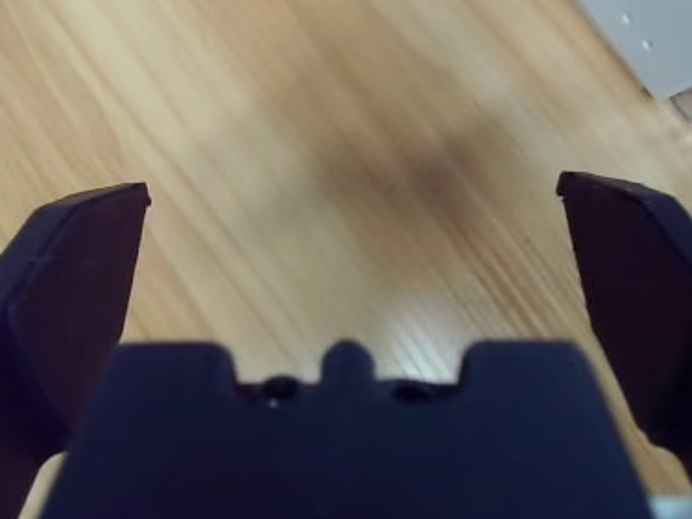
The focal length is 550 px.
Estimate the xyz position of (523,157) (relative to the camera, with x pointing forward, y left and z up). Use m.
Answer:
(0.222, -0.073, 0.042)

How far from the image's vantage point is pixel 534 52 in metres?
0.221

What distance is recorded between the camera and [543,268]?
0.730 ft

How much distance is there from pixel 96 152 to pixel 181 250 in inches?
2.14

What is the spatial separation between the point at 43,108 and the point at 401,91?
150 mm

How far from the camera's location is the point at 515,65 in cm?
22.1

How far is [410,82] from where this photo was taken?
8.74 inches

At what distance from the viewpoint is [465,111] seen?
222mm

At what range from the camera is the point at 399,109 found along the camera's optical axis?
0.729 ft

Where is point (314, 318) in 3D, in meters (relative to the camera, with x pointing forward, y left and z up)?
(0.225, 0.013, -0.024)

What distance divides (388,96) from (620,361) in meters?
0.151

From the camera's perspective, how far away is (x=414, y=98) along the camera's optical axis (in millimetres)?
222

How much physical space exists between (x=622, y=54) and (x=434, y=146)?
8.4 cm

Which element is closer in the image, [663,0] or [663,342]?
[663,342]

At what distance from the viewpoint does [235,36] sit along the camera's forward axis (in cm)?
22.3

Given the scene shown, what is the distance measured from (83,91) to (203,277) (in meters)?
0.093

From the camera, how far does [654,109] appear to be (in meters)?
0.220

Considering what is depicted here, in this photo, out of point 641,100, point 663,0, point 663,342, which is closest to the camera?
point 663,342

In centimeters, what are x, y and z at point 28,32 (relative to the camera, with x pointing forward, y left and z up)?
(22.4, 13.4, 9.6)

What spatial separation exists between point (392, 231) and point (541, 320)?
7.0cm

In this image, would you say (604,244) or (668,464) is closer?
(604,244)

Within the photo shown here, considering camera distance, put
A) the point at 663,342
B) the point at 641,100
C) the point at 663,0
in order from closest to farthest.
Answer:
the point at 663,342, the point at 663,0, the point at 641,100

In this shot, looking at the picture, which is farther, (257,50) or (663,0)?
(257,50)
